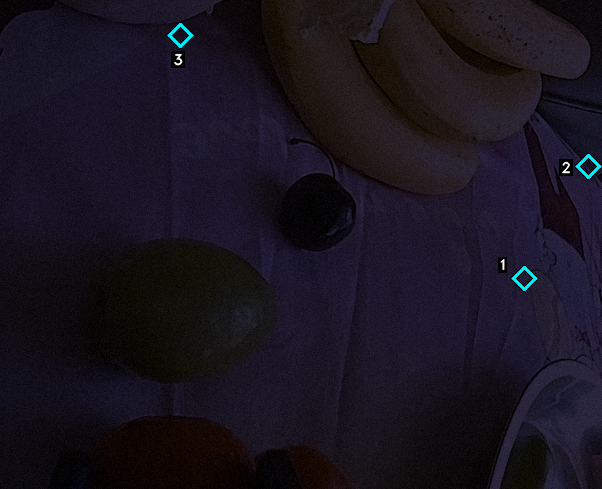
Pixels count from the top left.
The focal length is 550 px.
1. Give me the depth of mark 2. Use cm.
60.7 centimetres
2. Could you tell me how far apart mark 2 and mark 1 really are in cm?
38.3 centimetres
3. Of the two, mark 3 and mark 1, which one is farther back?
mark 1
